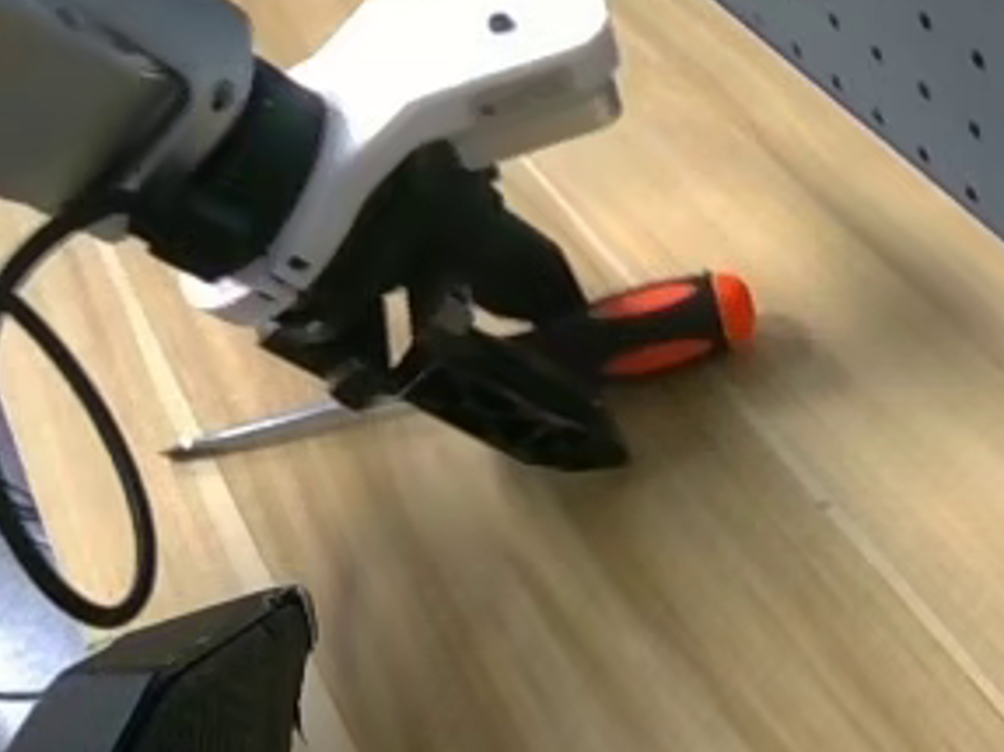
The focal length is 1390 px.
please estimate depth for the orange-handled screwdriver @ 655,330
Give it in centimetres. 38.9 centimetres, roughly.
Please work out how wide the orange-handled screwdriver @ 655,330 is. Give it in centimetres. Just about 2.5 centimetres.
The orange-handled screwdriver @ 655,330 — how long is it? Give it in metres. 0.060 metres, roughly.
